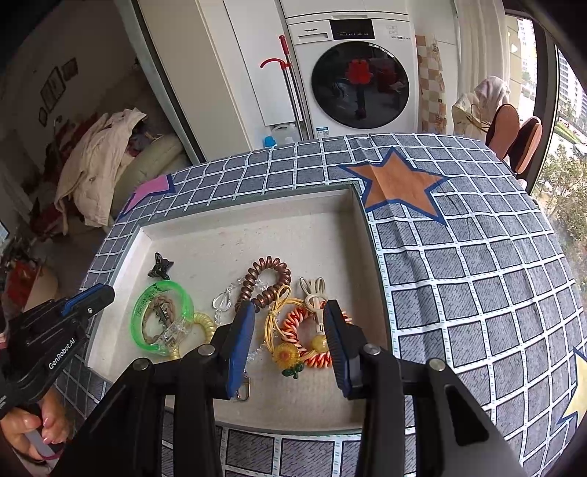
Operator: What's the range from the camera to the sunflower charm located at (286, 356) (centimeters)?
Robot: Its depth is about 14.2 cm.
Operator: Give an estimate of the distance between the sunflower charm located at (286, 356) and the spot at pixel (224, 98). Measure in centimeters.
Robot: Close to 98.1 cm.
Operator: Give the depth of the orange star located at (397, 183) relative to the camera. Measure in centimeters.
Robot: Estimated at 25.2 cm.
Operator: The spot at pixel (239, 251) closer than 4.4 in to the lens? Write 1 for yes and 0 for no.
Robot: 0
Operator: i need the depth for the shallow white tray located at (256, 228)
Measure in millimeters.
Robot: 252 mm, roughly.
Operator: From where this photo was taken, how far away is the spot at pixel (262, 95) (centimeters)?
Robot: Around 100.7 cm.
